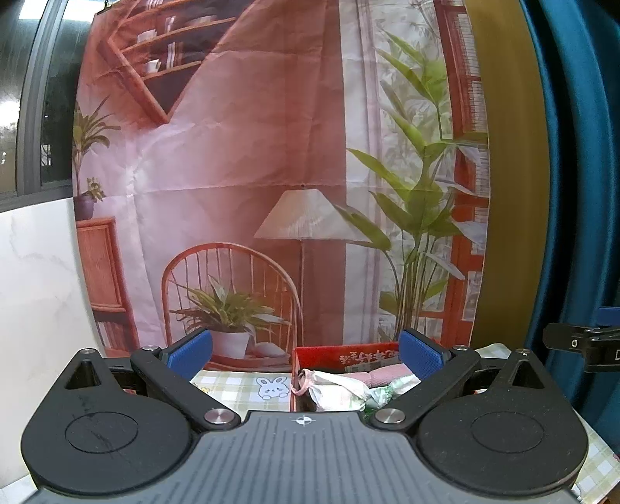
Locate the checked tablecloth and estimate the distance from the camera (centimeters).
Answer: (240, 388), 60.6 cm
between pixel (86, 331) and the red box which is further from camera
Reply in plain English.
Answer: Pixel (86, 331).
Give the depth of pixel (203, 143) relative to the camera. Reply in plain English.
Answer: I'd say 63.3 cm.
